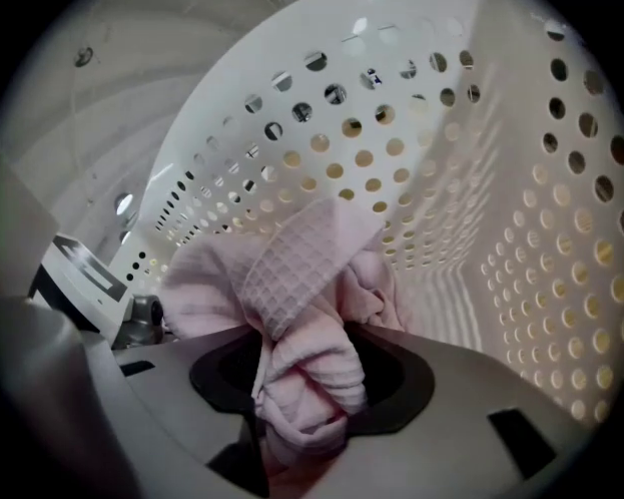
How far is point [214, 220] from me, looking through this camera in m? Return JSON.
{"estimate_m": 0.115}
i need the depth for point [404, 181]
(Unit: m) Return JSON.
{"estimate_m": 0.080}
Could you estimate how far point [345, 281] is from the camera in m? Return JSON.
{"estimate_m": 0.093}
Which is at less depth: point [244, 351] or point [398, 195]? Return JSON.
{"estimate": "point [244, 351]"}
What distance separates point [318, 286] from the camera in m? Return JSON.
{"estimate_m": 0.074}
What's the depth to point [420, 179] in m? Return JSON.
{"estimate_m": 0.078}
